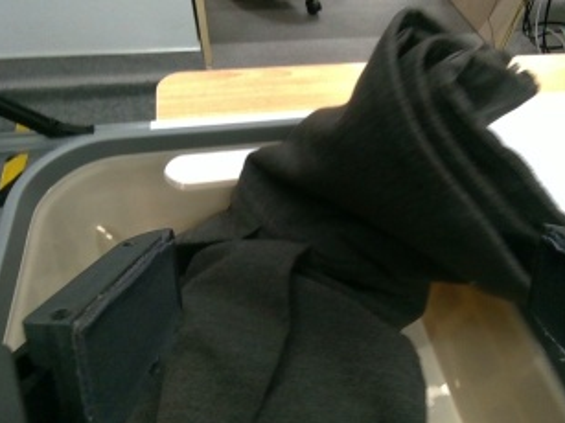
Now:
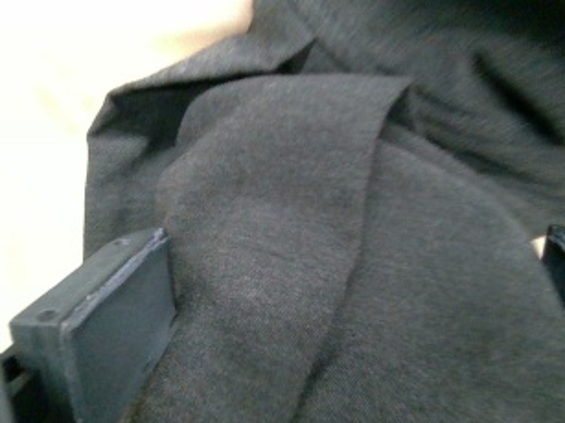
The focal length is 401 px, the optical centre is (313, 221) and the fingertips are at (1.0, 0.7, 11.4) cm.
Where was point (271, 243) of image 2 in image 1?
[245, 325]
